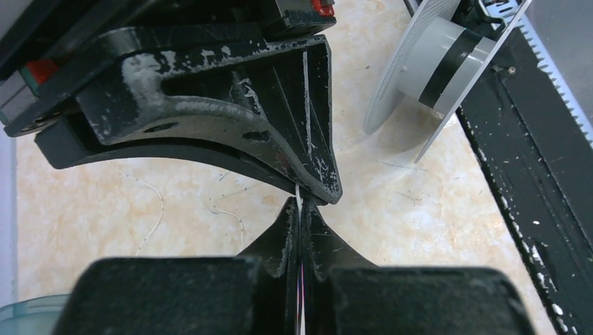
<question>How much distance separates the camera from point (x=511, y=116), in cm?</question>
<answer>About 38.5 cm from the camera.</answer>
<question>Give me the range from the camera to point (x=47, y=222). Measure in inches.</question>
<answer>Estimated at 19.1 in.</answer>
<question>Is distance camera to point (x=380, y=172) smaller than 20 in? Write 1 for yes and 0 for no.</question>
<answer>1</answer>
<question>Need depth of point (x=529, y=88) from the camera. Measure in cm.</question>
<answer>I'd say 38.5 cm.</answer>
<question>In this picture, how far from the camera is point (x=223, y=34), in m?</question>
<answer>Roughly 0.079 m.</answer>
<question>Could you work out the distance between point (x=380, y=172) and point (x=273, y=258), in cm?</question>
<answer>Estimated: 34.3 cm.</answer>
